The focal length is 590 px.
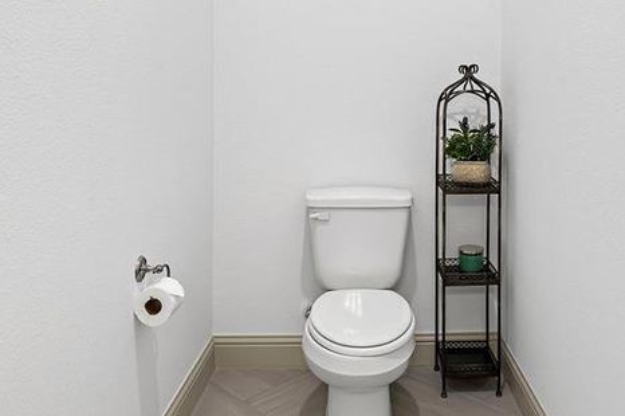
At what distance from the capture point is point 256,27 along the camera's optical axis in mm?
2327

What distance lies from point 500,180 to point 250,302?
43.6 inches

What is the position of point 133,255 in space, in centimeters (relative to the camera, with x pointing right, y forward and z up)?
(-45, 160, -12)

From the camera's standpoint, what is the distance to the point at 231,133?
2.39 metres

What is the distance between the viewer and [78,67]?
1271 mm

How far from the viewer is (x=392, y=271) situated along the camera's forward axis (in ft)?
7.28

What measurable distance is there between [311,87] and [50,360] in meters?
1.44

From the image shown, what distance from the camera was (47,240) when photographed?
119cm

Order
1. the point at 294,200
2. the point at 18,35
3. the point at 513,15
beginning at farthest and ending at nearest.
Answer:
the point at 294,200, the point at 513,15, the point at 18,35

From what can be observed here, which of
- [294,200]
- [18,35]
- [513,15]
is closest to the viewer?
[18,35]

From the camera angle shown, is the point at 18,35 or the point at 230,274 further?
the point at 230,274

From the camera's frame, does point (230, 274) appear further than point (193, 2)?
Yes

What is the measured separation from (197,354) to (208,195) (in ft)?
1.92

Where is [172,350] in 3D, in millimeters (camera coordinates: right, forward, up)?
(-425, 1966, -438)

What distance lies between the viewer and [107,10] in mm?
1396

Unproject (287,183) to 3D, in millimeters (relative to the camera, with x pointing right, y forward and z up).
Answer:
(-90, 2393, 104)

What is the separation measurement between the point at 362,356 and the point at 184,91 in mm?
1019

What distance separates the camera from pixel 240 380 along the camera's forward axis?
2.40m

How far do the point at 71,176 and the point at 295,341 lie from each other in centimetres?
141

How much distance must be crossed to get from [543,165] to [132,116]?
115 cm

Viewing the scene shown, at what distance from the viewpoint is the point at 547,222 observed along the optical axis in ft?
5.50

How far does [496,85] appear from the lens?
89.2 inches

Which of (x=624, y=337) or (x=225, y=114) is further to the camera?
(x=225, y=114)
